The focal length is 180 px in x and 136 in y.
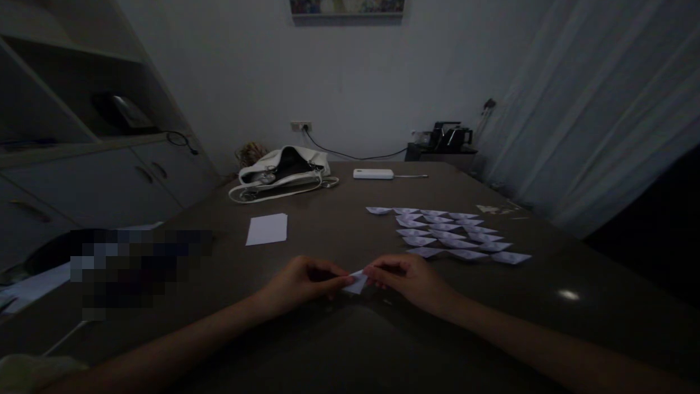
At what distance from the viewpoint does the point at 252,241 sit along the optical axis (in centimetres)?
35.6

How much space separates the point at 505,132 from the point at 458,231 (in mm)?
1359

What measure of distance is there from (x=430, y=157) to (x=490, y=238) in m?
1.048

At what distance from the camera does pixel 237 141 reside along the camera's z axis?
1.541 m

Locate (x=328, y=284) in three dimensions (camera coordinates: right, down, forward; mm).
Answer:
(-26, 143, 219)

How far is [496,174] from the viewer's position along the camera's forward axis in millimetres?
1270

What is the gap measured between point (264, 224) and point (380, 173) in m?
0.451

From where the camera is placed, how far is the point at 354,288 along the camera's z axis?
0.763ft

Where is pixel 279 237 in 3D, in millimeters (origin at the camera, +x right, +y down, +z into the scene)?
(-145, 110, 366)

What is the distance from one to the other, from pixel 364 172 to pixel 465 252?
0.462 metres

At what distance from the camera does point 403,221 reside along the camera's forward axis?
399mm

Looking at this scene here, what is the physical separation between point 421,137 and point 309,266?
140.4 cm

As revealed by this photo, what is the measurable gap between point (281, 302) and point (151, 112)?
1.395 metres

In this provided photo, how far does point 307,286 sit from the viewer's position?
211 millimetres

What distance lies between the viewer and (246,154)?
4.325ft

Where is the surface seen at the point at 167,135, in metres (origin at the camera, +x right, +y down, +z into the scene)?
(-0.976, -0.440, 0.968)

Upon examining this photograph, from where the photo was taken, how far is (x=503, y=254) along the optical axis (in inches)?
12.14

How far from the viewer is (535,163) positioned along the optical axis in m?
1.027
